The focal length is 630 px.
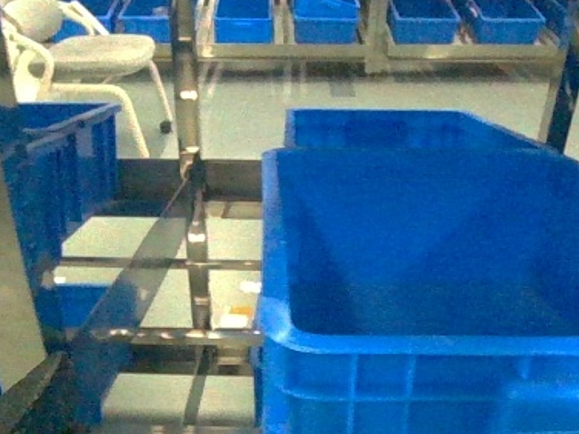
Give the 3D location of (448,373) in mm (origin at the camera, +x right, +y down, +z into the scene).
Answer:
(73, 72, 284)

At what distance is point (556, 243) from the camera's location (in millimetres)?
664

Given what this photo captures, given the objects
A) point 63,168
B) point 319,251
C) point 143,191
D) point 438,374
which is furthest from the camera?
point 143,191

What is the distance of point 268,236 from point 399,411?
160 millimetres

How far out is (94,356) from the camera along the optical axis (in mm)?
529

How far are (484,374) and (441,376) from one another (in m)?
0.020

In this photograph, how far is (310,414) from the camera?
0.293m

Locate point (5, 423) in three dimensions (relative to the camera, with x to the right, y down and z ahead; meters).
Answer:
(-0.037, 0.027, 0.078)

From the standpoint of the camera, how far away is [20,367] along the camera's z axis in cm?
40.2

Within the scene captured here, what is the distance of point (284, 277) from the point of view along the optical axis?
34.2cm

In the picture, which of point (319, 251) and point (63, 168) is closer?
point (319, 251)

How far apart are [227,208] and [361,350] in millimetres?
879

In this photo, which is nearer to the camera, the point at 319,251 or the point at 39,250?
the point at 39,250

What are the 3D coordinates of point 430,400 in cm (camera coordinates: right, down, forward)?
(6.5, 8.6, 28.6)

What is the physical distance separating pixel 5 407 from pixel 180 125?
1.030 m

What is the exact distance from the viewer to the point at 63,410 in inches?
3.62

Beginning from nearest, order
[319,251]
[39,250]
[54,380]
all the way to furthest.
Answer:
1. [54,380]
2. [39,250]
3. [319,251]

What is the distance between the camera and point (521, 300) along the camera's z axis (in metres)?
0.686

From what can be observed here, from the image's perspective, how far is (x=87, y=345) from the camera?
50.9cm

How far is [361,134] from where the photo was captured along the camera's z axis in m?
1.120

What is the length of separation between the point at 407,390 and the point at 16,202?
0.782 feet
